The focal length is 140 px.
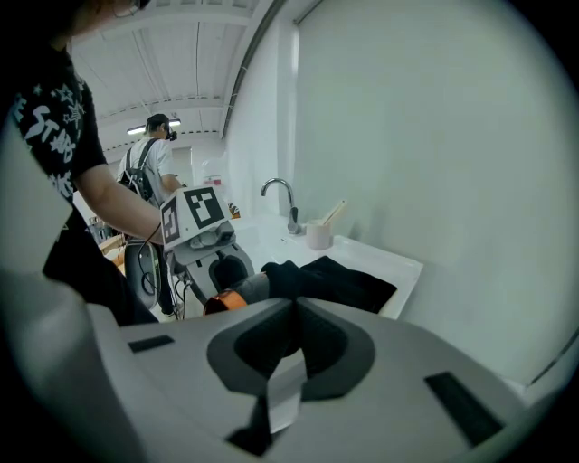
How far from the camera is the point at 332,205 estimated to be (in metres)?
0.669

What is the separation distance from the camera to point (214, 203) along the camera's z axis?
18.0 centimetres

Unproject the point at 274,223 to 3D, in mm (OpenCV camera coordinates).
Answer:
(-98, -35, 786)

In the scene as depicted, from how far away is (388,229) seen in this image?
17.83 inches

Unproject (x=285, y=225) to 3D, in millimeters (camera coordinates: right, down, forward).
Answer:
(-33, -23, 736)

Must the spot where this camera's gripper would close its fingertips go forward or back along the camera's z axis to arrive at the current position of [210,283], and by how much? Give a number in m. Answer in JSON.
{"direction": "forward", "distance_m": 0.050}

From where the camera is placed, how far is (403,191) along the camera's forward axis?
0.383 meters

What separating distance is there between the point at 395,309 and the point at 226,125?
4433 millimetres

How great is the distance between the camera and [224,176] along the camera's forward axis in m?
1.382

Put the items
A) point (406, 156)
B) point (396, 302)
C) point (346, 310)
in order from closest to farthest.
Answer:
point (346, 310), point (396, 302), point (406, 156)

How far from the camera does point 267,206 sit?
3.331 feet

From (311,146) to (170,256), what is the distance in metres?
0.807

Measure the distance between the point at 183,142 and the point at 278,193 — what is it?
4.835 m

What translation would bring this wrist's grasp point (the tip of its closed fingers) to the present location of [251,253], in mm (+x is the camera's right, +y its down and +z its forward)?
(-222, 82, 642)

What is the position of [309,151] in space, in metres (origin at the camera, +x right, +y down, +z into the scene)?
(0.107, -0.457, 0.727)

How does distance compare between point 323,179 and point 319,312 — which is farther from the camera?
point 323,179

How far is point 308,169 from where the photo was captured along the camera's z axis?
76.8 centimetres

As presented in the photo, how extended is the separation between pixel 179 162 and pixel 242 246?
473.2cm

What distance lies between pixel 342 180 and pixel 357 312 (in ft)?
2.037

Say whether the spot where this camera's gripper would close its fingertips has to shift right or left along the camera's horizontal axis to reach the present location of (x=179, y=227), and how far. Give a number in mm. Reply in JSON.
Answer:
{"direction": "left", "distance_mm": 118}

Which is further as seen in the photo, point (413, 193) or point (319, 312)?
point (413, 193)

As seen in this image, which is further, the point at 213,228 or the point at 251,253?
the point at 251,253

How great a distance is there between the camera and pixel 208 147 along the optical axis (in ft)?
11.719

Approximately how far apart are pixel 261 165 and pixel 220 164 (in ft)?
2.141

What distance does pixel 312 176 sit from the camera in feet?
2.465

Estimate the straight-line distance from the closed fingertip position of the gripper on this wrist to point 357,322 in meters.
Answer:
0.063

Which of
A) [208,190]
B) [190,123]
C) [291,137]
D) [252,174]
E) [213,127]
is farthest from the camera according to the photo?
[213,127]
